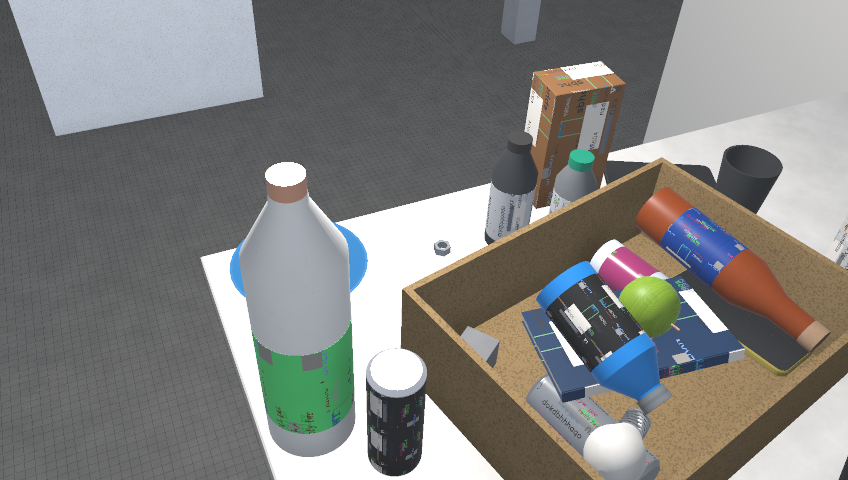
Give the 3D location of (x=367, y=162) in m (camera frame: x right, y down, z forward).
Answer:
(-0.169, -0.232, 2.189)

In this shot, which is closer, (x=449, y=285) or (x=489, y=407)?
(x=489, y=407)

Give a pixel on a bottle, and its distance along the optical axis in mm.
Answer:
(725, 265), 792 mm

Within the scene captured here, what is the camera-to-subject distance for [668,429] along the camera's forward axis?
2.467 feet

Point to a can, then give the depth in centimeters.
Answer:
[395, 410], 62.8 centimeters

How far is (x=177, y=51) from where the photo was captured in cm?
221.6

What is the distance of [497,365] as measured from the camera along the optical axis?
0.806 m

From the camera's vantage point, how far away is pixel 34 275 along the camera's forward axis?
1.786 meters

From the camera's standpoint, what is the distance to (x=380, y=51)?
2.713 meters

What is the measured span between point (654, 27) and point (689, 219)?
2.375 meters

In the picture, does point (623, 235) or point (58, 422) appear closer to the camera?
point (623, 235)

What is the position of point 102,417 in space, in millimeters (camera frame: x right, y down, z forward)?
(-656, 362, 1494)

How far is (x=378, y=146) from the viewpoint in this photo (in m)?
2.253

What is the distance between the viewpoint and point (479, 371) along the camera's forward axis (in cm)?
66.1

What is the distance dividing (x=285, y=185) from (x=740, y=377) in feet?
1.839

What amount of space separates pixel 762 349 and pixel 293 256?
20.06 inches

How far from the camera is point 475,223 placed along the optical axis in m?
0.990

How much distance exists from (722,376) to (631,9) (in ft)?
8.495

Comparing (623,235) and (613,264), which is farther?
(623,235)
